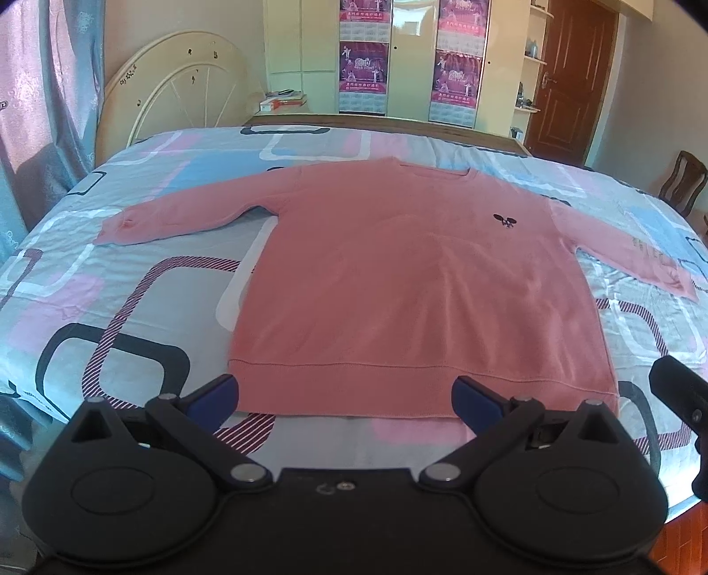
| further back: the point at x=447, y=126 or the point at x=388, y=363 | The point at x=447, y=126 |
| estimated depth of the bed at x=132, y=283 | 16 in |
| more remote of the point at x=180, y=57 and the point at x=445, y=264 | The point at x=180, y=57 |
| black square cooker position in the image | Can't see any black square cooker |
